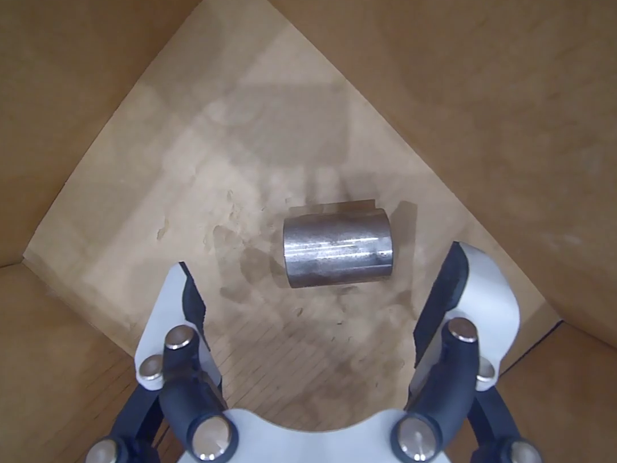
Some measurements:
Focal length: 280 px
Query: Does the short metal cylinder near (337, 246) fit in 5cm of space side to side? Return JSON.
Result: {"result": true}
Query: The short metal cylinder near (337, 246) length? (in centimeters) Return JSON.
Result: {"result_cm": 5.1}
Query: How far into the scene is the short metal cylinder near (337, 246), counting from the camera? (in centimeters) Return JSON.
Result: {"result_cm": 13.0}
